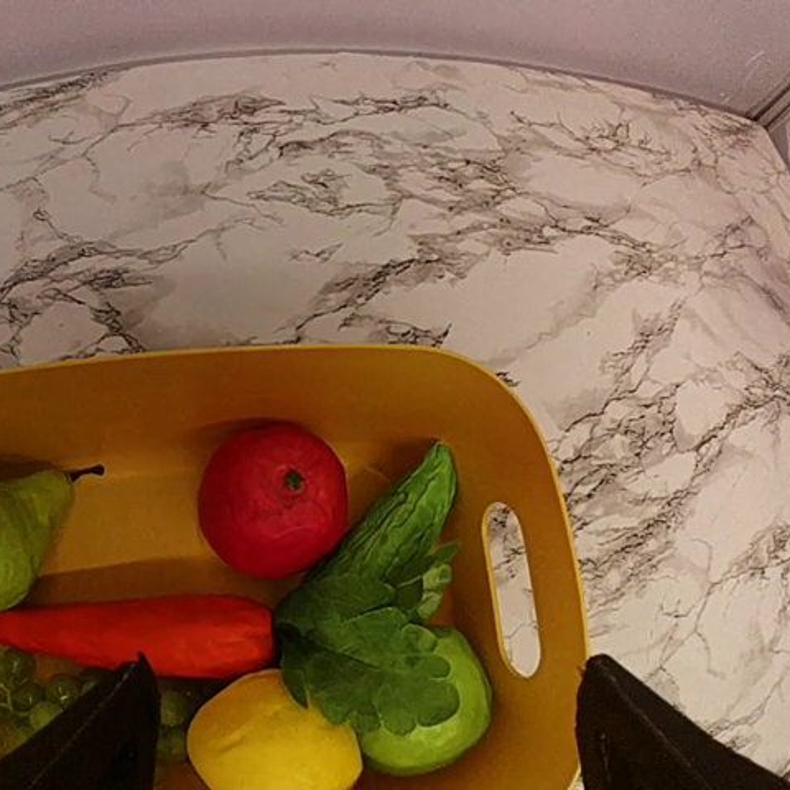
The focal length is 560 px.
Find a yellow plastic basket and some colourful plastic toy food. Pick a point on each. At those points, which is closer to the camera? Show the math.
Yellow plastic basket: pixel (186, 374), depth ≈ 20.9 cm
Colourful plastic toy food: pixel (272, 501), depth ≈ 23.3 cm
Depths: 20.9 < 23.3
Closer: yellow plastic basket
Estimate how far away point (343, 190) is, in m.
0.38
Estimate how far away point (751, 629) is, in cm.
34.0
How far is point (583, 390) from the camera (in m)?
0.36
